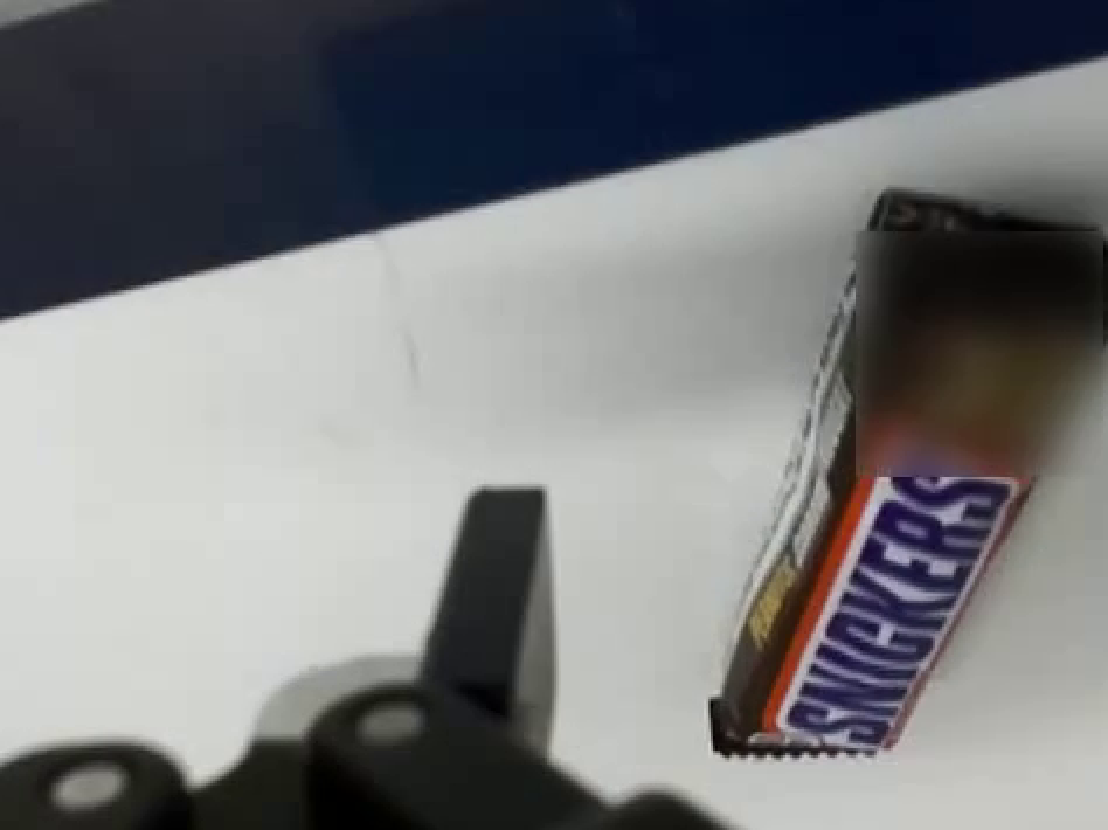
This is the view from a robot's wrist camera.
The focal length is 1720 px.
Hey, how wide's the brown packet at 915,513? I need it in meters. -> Somewhere near 0.031 meters.
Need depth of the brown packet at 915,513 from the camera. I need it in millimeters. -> 222 millimeters from the camera.
